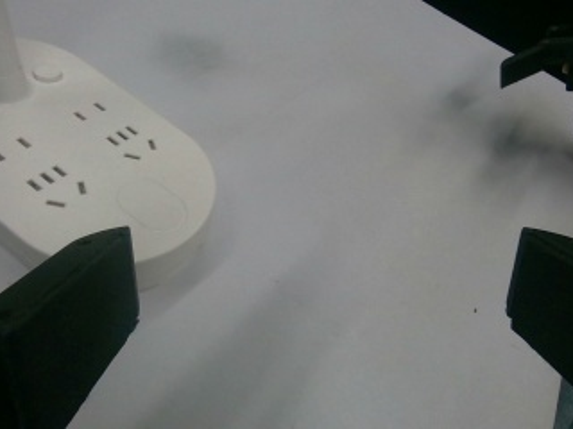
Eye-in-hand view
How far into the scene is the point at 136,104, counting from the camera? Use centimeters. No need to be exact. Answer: 22 centimeters
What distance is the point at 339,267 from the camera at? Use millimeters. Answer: 237 millimeters
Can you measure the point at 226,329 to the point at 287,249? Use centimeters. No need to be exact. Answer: 6 centimeters
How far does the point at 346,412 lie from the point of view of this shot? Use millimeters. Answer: 188 millimeters
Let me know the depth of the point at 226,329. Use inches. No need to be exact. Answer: 8 inches
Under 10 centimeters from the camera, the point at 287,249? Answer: no
